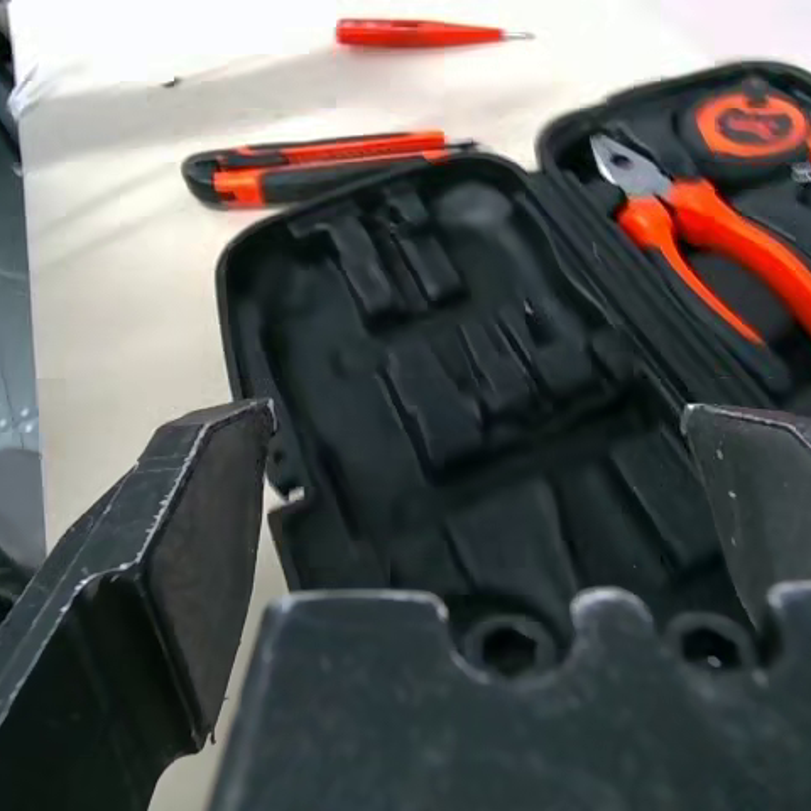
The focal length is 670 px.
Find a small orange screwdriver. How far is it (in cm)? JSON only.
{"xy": [352, 32], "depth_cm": 41.2}
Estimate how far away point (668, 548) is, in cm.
19.7
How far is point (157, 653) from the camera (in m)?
0.06
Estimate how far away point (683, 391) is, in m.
0.22
